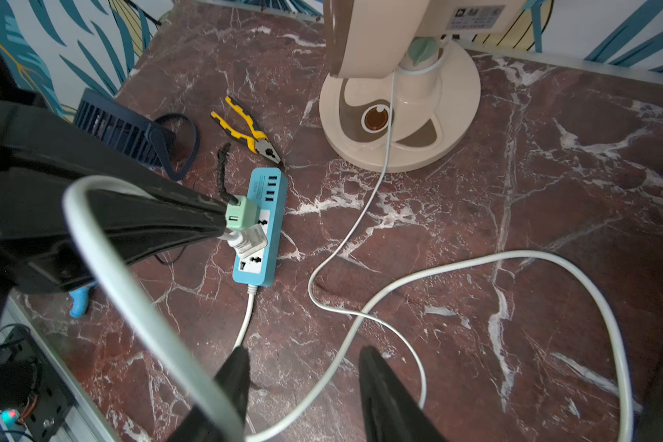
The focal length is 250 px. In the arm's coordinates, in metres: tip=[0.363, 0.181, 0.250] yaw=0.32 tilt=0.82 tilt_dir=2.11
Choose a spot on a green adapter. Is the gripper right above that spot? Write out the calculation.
Green adapter: at (241, 212)
Spot straight below the gripper: (348, 325)
Gap right in the image ≈ -0.120 m
Gap up in the image ≈ 0.124 m
Image right, in the arm's axes = (cos(yaw), sin(yaw)) = (cos(0.32), sin(0.32)) = (0.949, 0.315)
Image up, in the arm's axes = (-sin(yaw), cos(yaw)) = (-0.315, 0.949)
Move = gap right × image right + gap up × image up = -0.120 × (0.949, 0.315) + 0.124 × (-0.315, 0.949) = (-0.153, 0.080) m
Target = tip + move = (0.363, 0.181) + (-0.153, 0.080) = (0.210, 0.261) m
Length of the move = √((-0.153)² + 0.080²) = 0.173 m
Lined up (within 0.02 m)? 0.173 ≥ 0.02, so no
